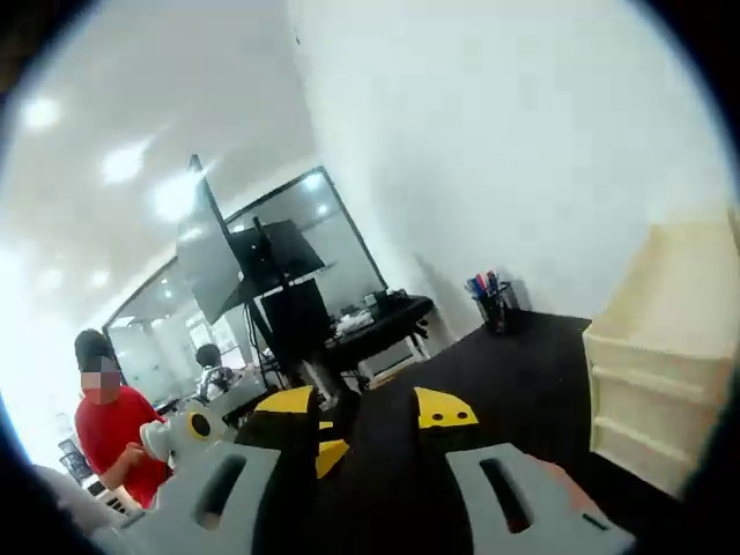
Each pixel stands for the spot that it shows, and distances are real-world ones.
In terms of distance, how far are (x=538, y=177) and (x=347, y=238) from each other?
7.462 feet

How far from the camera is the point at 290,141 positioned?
195.1 centimetres

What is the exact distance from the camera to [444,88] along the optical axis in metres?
0.357

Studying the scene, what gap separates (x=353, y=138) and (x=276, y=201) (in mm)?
1691

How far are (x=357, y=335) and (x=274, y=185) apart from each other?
2.011 meters

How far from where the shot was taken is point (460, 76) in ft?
0.981

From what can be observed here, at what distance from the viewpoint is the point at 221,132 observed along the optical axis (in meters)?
1.422

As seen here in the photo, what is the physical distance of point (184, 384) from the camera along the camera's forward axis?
2412 mm

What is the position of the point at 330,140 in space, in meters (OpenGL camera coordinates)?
(-0.259, 0.964, -1.526)

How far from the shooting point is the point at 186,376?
2.419m

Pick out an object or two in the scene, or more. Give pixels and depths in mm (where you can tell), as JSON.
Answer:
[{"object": "cabinet", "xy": [665, 370]}, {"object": "table", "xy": [509, 370], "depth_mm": 334}, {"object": "pen holder", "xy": [495, 303], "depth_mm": 470}]

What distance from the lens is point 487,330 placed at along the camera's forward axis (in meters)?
0.526

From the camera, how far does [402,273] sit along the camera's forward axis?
1580 millimetres

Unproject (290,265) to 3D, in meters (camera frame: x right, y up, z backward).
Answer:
(-0.358, 0.056, -1.117)

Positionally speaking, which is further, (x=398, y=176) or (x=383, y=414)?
(x=398, y=176)

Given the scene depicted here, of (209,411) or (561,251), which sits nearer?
(209,411)

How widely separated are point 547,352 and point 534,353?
0.083 feet

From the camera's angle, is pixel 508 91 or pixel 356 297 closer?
pixel 508 91
